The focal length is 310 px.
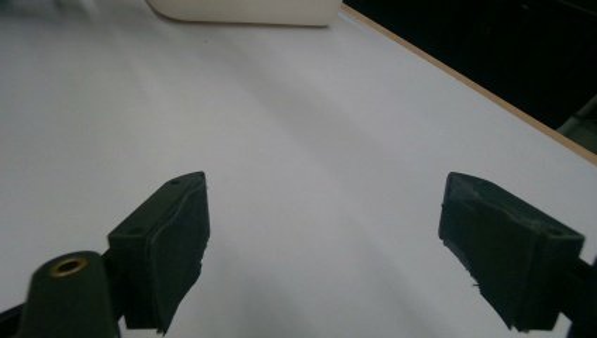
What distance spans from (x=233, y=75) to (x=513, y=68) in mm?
1523

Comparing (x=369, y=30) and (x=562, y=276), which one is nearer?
(x=562, y=276)

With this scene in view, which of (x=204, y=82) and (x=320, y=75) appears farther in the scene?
(x=320, y=75)

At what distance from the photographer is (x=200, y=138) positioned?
197 millimetres

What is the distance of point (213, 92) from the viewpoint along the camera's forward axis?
0.240m

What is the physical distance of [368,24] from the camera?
1.689ft

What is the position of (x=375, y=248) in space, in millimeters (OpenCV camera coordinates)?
(42, 44, 168)

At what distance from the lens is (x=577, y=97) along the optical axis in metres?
1.279

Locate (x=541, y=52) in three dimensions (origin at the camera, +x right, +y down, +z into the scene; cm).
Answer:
(102.6, -48.9, 128.0)

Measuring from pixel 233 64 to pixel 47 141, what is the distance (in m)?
0.162

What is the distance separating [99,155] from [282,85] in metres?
0.159

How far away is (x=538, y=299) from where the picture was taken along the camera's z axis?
0.061 metres

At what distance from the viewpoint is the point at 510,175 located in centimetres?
26.0

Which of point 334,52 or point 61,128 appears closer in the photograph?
point 61,128

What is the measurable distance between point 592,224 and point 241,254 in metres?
0.272

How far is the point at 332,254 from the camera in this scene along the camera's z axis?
0.158 metres

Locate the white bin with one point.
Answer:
(247, 11)

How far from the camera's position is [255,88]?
0.261m
